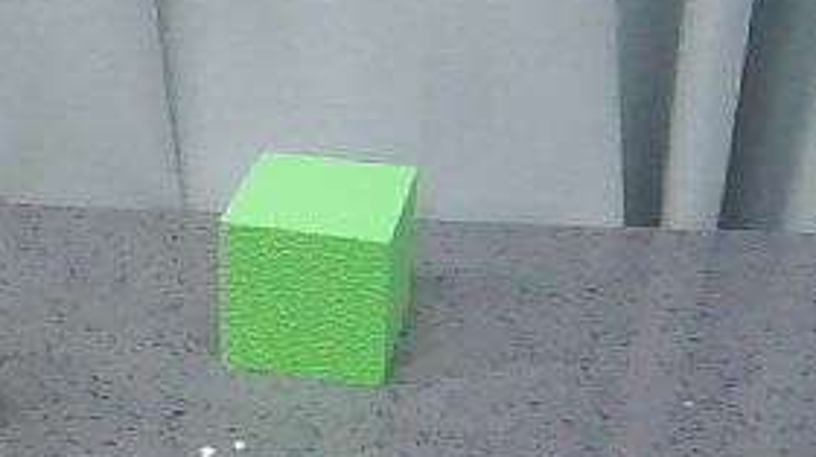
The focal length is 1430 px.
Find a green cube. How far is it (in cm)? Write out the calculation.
Position in the image: (319, 228)
Edge pixels: (303, 374), (327, 157)
Size in the image = √((327 - 303)² + (374 - 157)²) = 218 px
True size ≈ 8.2 cm
Depth = focal length · true size / size in the image = 1430 · 8.2 / 218 = 53.8 cm
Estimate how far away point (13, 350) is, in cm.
53.4
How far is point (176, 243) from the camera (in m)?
0.607
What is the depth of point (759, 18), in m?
0.615
